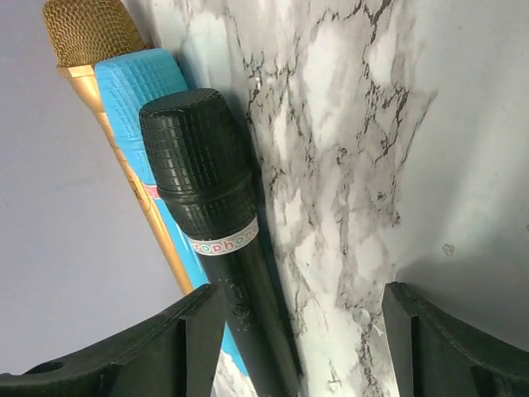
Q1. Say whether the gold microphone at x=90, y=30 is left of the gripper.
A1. yes

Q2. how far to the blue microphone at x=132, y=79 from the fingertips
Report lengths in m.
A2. Around 0.118 metres, I'd say.

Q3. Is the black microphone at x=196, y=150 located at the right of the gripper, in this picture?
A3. no

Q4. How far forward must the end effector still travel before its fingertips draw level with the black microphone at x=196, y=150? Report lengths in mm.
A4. Approximately 52 millimetres.

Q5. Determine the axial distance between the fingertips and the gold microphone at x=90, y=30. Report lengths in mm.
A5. 114 millimetres ahead.

